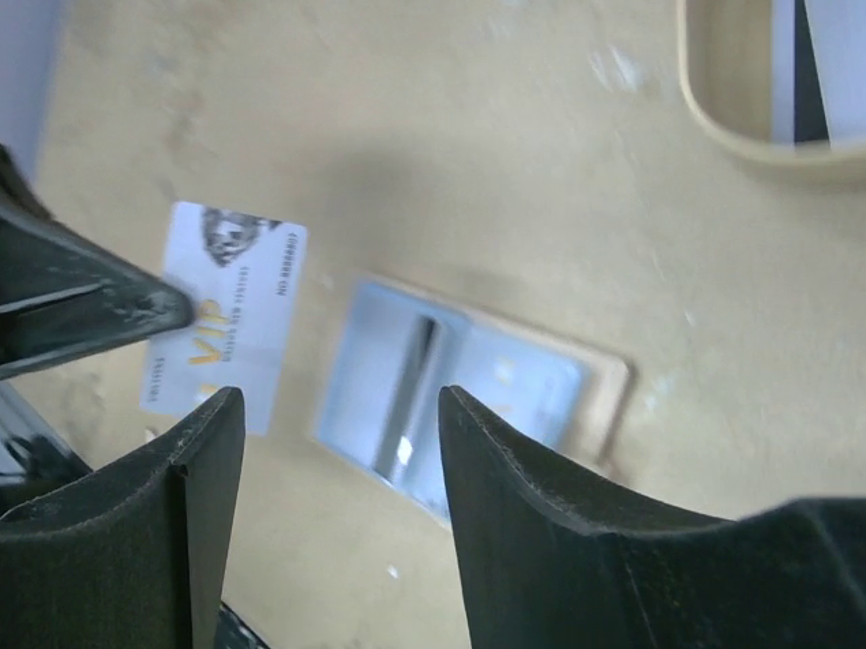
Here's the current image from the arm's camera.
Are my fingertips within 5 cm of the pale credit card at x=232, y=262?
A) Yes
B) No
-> B
